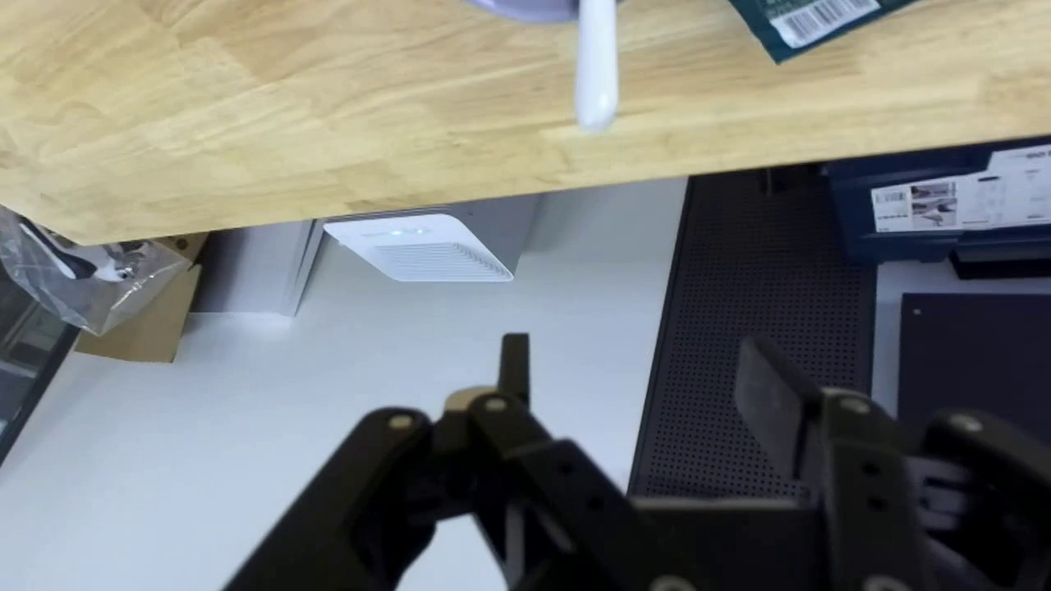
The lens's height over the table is 0.28 meters.
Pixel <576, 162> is 0.00 meters above the table.
